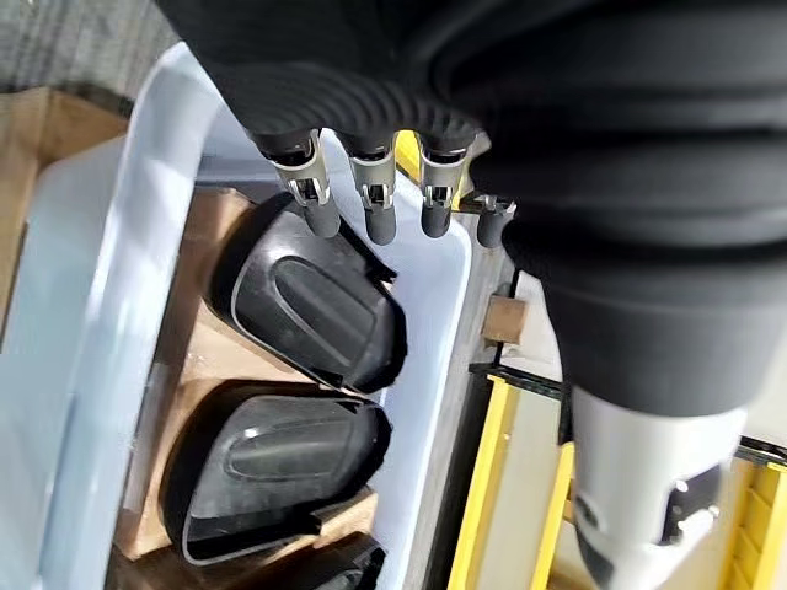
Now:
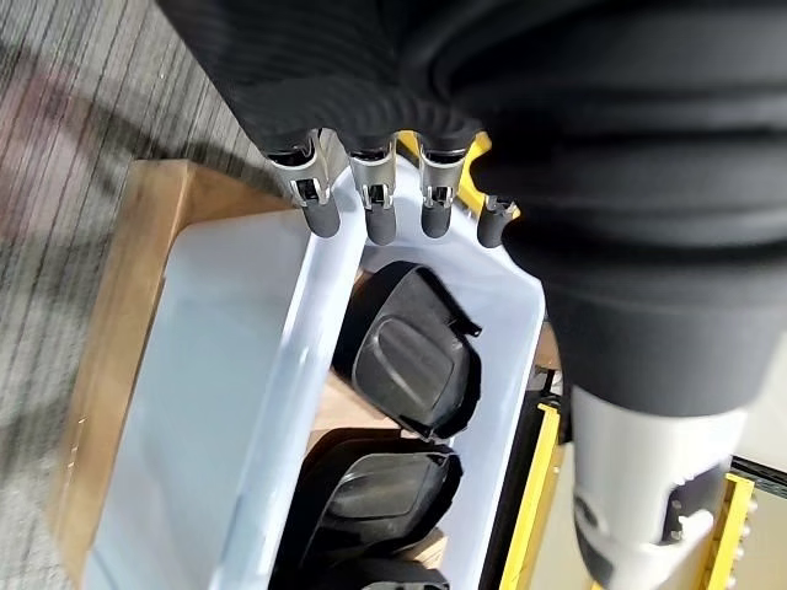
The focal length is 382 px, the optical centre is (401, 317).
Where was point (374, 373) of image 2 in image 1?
[275, 321]
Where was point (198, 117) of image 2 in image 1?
[79, 52]
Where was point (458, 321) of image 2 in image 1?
[373, 268]
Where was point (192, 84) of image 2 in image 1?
[69, 14]
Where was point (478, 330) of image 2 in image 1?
[394, 275]
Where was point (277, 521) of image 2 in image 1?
[116, 467]
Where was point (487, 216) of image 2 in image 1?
on the gripper
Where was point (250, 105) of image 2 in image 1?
on the gripper
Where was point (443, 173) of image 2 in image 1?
on the gripper
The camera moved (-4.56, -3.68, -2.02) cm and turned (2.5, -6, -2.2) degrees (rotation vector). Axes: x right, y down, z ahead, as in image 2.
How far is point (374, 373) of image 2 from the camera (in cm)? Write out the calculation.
Match in image 1: (275, 321)
Lens distortion: small
Corrected for the turn = (275, 321) rotated by (-2.5, 6, 2.2) degrees = (318, 333)
Parallax in x = 318 − 374 = -56 px
Pixels from centre = 318 − 401 = -83 px
Depth = (focal length × move right − pixels from centre × move ahead) ÷ parallax = (382 × (-4.56) − (-83) × (-2.02)) ÷ (-56) = (-1741.92 − 167.66) ÷ (-56) = -1909.58 ÷ (-56) = 34.1 cm
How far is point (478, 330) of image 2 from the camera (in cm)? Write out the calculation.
Match in image 1: (394, 275)
Lens distortion: small
Corrected for the turn = (394, 275) rotated by (-2.5, 6, 2.2) degrees = (435, 292)
Parallax in x = 435 − 478 = -43 px
Pixels from centre = 435 − 401 = 34 px
Depth = (focal length × move right − pixels from centre × move ahead) ÷ parallax = (382 × (-4.56) − 34 × (-2.02)) ÷ (-43) = (-1741.92 − (-68.68)) ÷ (-43) = -1673.24 ÷ (-43) = 38.9 cm
